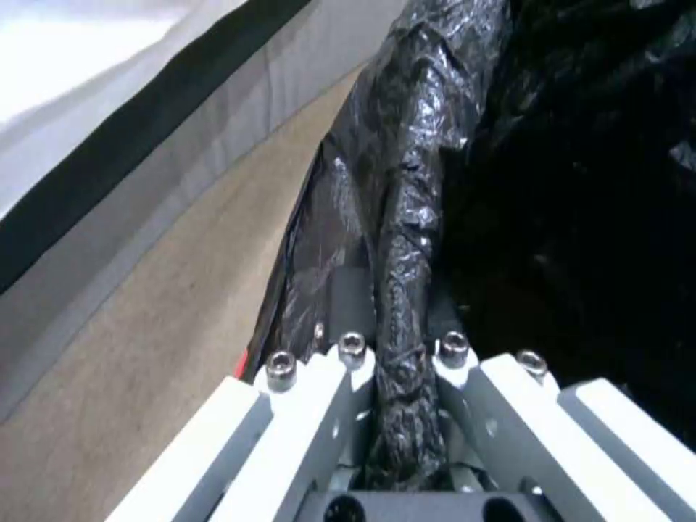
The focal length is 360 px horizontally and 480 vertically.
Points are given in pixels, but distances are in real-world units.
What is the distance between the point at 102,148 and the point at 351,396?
332mm

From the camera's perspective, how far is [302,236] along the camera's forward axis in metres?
0.15

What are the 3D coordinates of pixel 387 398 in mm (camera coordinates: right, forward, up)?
(10, 90, -26)

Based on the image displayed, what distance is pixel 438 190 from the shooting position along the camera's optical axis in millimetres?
110

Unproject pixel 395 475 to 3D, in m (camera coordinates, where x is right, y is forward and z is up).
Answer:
(0.012, 0.087, -0.039)

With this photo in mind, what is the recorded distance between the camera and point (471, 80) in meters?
0.12

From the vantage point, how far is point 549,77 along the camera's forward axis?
17.0 centimetres

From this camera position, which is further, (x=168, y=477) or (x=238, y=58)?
(x=238, y=58)

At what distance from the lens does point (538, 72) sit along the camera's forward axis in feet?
0.56

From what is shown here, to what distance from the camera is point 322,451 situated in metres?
0.08

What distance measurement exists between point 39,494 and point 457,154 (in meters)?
0.48

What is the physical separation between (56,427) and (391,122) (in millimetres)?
475

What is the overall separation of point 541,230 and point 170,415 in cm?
42.2

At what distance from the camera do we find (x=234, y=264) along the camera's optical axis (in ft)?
1.80

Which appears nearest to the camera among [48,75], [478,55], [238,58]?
[478,55]

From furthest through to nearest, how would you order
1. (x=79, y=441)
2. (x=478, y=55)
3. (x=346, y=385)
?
1. (x=79, y=441)
2. (x=478, y=55)
3. (x=346, y=385)

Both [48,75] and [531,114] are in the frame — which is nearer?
[531,114]

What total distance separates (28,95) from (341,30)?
60.3cm

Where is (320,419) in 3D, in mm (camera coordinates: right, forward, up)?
(-6, 75, -25)

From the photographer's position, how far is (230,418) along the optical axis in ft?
0.24

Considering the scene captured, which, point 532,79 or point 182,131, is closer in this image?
point 532,79

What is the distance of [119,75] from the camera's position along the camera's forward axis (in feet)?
0.92

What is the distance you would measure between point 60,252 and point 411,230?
1.546ft
